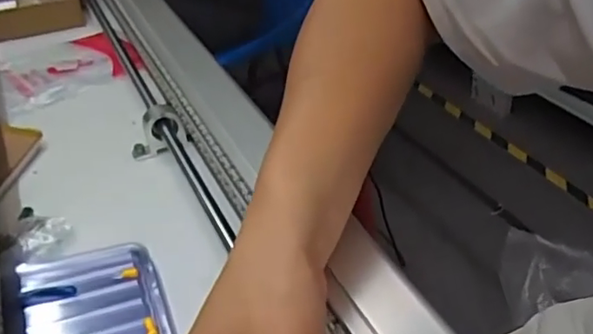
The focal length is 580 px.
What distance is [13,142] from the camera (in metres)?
0.658

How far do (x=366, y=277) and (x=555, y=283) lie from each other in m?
0.838

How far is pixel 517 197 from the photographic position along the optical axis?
4.952 feet

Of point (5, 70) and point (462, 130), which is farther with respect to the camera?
point (462, 130)

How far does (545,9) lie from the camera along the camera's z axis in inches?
12.41

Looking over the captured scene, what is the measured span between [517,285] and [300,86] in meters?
0.849

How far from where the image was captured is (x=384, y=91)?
374mm

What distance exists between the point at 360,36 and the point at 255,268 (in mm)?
187

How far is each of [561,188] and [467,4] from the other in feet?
4.281

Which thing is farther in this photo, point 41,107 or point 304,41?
point 41,107

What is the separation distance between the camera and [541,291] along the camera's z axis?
1028 mm

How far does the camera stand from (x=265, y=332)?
25.1 centimetres

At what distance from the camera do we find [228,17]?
135.2cm

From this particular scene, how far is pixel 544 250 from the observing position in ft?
3.416

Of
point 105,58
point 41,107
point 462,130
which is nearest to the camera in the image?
point 41,107

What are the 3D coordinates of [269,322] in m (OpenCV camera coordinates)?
(-0.011, 0.068, 0.253)

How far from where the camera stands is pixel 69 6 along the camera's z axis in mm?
951

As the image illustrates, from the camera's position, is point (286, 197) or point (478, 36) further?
point (478, 36)

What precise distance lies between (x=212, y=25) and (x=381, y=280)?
1.125 metres

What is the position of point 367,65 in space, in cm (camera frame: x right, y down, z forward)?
(4.6, -6.5, 37.5)

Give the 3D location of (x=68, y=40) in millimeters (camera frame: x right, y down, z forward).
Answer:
(-346, -191, 906)

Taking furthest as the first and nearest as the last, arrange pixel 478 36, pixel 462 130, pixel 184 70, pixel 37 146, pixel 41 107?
pixel 462 130 > pixel 41 107 > pixel 37 146 > pixel 184 70 > pixel 478 36

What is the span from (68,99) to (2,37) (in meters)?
0.242
